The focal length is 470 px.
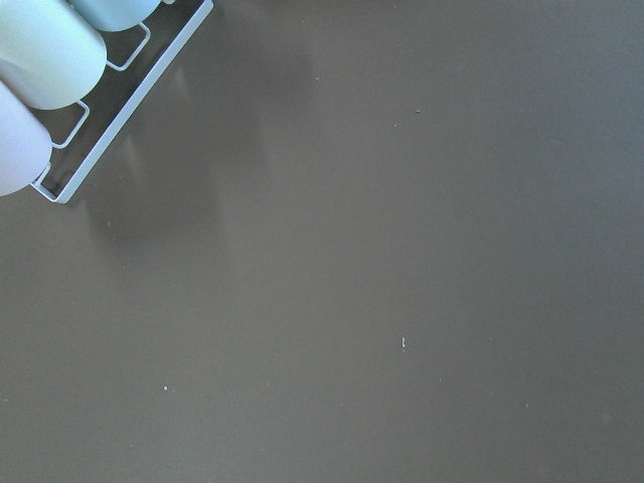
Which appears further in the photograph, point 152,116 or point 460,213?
point 152,116

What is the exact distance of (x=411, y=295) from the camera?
0.38 meters

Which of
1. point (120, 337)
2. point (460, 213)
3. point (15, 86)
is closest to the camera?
point (15, 86)

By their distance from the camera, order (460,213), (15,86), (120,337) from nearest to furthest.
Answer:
(15,86)
(460,213)
(120,337)

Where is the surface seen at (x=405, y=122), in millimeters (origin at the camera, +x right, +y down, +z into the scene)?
(69, -102, 390)

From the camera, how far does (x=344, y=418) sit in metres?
0.39

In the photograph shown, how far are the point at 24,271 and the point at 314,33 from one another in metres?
0.33

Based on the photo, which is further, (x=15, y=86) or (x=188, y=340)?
(x=188, y=340)

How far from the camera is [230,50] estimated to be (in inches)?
16.04

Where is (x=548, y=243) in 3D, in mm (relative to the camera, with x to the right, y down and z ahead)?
(181, -1, 374)

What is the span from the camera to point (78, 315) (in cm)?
41.4

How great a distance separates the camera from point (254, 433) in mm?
394

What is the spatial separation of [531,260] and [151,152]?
0.33m

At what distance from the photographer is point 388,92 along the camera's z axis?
1.285ft

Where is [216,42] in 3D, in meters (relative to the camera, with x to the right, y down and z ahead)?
(-0.092, -0.176, 0.409)

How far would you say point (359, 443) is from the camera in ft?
1.26

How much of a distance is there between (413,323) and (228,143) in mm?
218

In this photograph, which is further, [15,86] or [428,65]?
[428,65]

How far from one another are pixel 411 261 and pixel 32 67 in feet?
0.99

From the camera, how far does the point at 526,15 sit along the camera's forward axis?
0.38 m

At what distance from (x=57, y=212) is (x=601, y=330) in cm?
47.0

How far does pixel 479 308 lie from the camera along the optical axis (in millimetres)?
378

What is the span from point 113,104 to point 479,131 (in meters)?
0.32
